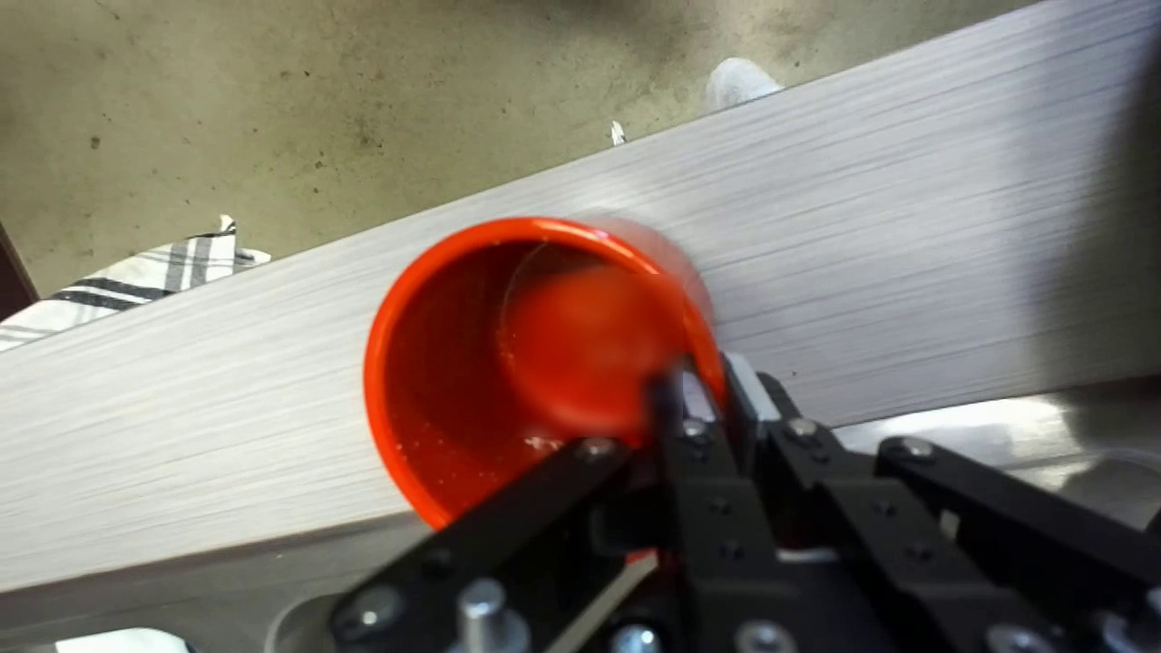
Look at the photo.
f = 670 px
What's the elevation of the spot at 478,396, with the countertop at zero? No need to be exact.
Around 4 cm

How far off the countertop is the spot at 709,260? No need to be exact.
Around 0 cm

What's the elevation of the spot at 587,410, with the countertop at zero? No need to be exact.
Around 2 cm

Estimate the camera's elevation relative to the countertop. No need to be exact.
Around 23 cm

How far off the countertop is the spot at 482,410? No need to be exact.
Around 4 cm

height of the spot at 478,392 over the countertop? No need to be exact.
Around 4 cm

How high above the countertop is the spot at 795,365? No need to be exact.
Around 0 cm

